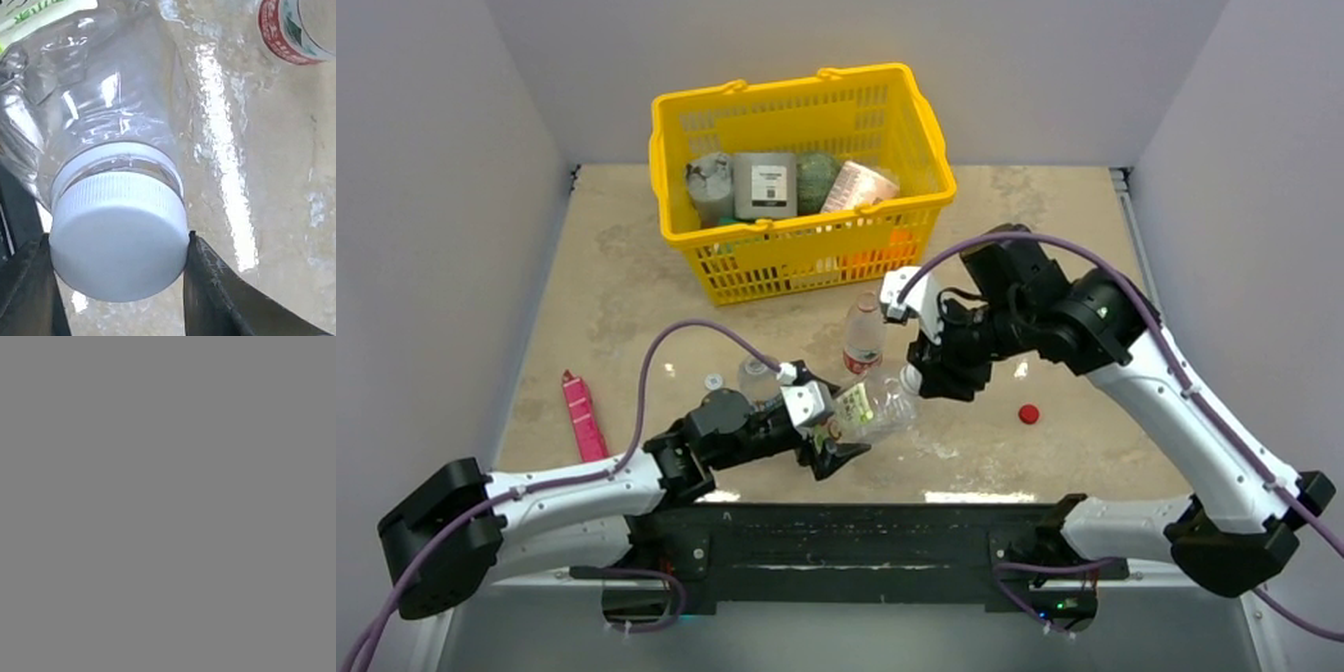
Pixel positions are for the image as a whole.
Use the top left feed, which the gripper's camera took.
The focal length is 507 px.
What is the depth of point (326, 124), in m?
0.407
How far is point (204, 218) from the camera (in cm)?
42.1
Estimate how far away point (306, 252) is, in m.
0.424
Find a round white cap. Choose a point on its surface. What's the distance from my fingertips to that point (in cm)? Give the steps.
Where the fingertips would meet: pixel (119, 244), depth ≈ 14.9 cm
Round white cap: pixel (117, 237), depth ≈ 13.4 cm
Forward = object depth - fingertip depth = 13.4 - 14.9 = -1.5 cm
Right of the fingertips ≈ 0.0 cm
Down from the fingertips ≈ -0.3 cm
Distance = √(forward² + right² + down²) = √((-1.5)² + 0.0² + (-0.3)²) = 1.5 cm
